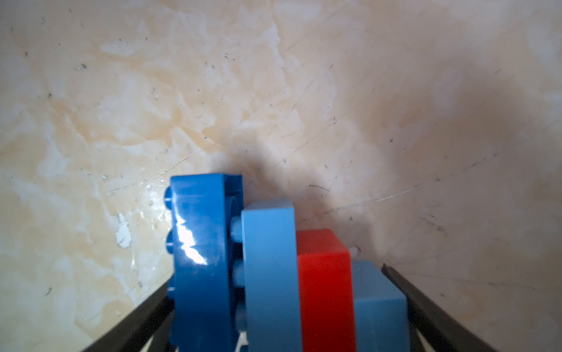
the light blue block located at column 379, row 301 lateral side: Right.
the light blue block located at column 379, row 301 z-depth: 7cm.
